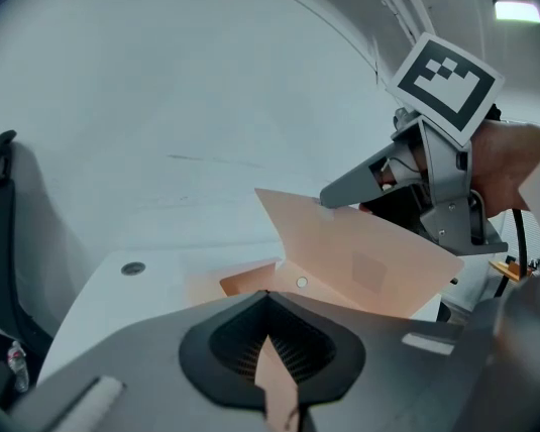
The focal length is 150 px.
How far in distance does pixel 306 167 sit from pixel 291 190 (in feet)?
0.447

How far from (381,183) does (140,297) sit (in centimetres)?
43.4

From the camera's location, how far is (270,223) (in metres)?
0.638

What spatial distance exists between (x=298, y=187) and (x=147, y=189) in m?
0.577

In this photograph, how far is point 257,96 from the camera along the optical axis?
1.598ft

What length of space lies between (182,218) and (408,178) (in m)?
0.542

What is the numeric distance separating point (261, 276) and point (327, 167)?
2.092ft

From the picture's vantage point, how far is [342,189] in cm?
14.2

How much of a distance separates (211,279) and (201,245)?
275 millimetres

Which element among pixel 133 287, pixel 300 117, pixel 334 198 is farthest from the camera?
pixel 300 117

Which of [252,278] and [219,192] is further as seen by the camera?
[219,192]

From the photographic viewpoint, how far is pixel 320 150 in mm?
695

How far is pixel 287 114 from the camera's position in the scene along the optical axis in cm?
56.5

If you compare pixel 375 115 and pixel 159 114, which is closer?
pixel 159 114

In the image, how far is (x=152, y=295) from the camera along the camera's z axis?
0.844 ft

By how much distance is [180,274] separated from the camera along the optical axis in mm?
349

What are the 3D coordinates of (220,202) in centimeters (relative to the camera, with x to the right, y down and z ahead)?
(-17.3, -4.8, 51.7)

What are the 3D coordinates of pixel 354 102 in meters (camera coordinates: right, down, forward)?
(0.538, -0.724, 0.764)

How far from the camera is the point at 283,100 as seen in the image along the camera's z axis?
54.0cm

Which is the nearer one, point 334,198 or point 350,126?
point 334,198

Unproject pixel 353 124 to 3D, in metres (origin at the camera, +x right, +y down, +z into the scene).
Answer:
(0.517, -0.566, 0.791)

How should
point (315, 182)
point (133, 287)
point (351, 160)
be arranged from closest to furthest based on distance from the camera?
1. point (133, 287)
2. point (315, 182)
3. point (351, 160)

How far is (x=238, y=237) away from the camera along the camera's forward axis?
57.9 centimetres
